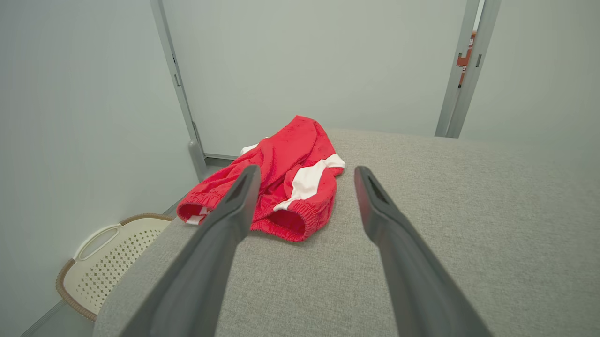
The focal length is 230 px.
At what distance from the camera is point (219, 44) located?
0.810 metres

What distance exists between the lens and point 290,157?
357mm

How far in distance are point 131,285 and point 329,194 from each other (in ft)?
0.777

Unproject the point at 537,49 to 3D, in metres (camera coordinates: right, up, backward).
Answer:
(0.642, 0.300, -0.579)

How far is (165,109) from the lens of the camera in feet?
2.213

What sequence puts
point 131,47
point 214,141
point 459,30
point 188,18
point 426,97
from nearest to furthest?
point 131,47 < point 459,30 < point 426,97 < point 188,18 < point 214,141

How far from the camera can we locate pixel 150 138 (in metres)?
0.640

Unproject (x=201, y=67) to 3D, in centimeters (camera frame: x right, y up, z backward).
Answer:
(-37.6, 35.9, -87.1)

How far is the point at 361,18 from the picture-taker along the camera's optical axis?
66.2cm

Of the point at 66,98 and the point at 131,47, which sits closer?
the point at 66,98

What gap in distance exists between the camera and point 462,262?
0.220 m

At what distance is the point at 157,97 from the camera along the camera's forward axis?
64.2 centimetres

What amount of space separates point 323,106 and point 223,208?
780mm

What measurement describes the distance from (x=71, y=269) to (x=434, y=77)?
1.069 metres

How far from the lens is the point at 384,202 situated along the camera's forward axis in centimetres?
8.3

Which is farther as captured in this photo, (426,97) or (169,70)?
(426,97)

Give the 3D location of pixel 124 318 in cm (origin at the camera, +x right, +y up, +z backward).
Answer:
(-16.5, -15.0, -20.6)

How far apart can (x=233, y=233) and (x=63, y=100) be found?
1.982 ft

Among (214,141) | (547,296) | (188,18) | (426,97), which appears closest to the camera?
(547,296)

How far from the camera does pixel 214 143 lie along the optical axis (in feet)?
3.398

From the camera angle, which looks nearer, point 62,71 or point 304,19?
point 62,71

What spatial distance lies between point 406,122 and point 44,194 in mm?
958

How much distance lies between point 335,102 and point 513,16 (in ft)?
1.721
